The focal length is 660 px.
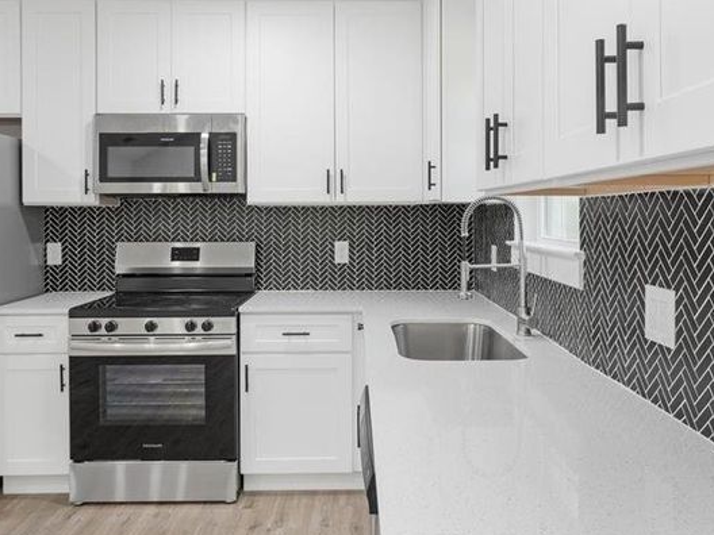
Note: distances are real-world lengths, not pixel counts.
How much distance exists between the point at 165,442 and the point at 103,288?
1072mm

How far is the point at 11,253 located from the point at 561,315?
2580 millimetres

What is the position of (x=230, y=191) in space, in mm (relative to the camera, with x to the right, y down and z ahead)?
(-620, -380, 3222)

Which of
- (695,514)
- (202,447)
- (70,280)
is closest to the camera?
(695,514)

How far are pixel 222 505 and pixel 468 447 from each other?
2068mm

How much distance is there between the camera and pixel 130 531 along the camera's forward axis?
2730 millimetres

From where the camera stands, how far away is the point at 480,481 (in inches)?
41.0

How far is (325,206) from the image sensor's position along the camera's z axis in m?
3.58

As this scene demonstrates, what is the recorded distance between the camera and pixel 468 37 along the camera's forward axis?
9.19 ft

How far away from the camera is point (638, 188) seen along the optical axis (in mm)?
1312

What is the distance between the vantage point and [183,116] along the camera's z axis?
3.19 metres

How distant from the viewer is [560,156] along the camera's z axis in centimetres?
105

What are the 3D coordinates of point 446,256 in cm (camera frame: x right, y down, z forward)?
(50, -7, 361)

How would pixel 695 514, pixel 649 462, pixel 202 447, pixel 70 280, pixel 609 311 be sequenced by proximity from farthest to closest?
pixel 70 280
pixel 202 447
pixel 609 311
pixel 649 462
pixel 695 514

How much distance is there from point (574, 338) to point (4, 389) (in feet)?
8.13

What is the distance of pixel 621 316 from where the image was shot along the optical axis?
160cm

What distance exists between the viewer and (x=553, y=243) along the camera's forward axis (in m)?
2.29

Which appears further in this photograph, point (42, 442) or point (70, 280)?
point (70, 280)

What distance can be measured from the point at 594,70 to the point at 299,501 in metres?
2.56

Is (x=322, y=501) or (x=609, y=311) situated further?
(x=322, y=501)

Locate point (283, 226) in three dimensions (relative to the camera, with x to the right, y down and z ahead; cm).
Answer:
(-40, -23, 358)

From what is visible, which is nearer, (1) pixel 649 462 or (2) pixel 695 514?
(2) pixel 695 514

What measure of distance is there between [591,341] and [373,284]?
1.89 metres
